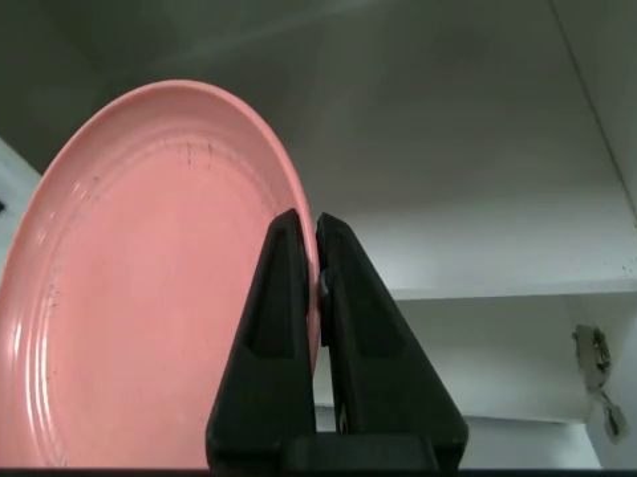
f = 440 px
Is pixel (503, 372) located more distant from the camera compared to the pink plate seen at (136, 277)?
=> Yep.
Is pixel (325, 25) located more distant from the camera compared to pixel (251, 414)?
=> Yep.
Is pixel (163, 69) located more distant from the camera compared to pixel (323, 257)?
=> Yep.
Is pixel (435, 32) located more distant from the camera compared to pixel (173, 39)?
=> Nope.
